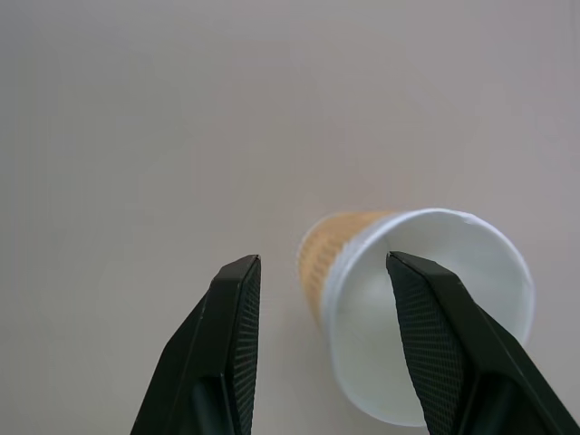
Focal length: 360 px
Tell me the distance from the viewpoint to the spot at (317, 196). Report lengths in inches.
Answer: That's 7.2 inches.
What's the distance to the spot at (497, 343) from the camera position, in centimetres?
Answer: The depth is 6.3 centimetres.
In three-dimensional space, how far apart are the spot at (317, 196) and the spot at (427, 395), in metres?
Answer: About 0.118 metres apart.
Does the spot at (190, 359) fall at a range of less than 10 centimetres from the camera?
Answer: yes
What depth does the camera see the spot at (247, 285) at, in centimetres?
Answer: Somewhere near 7.9 centimetres.
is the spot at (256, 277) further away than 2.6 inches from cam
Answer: yes
